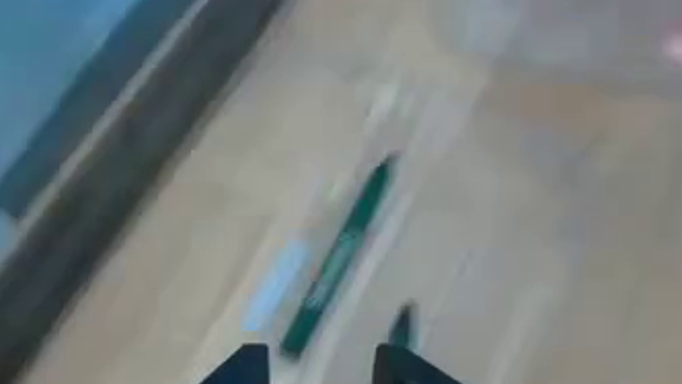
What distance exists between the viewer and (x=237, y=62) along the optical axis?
0.971 feet

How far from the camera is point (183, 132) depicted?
275 mm

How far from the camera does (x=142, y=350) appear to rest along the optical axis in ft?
0.745

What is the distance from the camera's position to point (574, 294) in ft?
0.814

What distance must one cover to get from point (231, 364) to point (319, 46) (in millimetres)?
229

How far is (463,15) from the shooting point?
12.37 inches

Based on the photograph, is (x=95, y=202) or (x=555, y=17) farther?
(x=555, y=17)

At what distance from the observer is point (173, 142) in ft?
0.891

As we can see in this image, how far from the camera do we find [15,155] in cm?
25.0

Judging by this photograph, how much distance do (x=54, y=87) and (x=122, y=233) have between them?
69 mm

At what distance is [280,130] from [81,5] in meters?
0.105

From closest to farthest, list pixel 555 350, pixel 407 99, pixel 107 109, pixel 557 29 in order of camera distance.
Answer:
pixel 555 350 → pixel 107 109 → pixel 407 99 → pixel 557 29

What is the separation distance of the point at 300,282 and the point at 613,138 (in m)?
0.140

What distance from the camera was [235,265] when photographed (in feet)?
0.807

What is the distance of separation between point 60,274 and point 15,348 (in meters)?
0.031

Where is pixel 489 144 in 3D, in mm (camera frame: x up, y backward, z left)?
(18, -279, -59)

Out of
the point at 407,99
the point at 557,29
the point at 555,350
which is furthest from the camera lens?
the point at 557,29

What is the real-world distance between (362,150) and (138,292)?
4.14 inches

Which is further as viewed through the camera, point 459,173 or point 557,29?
point 557,29

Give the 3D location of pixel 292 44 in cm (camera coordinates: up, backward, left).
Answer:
(6.5, -30.2, 2.2)

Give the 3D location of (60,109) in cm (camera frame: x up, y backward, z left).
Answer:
(3.3, -26.0, 11.3)

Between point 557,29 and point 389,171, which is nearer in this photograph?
point 389,171

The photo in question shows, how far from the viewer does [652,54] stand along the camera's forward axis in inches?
12.08
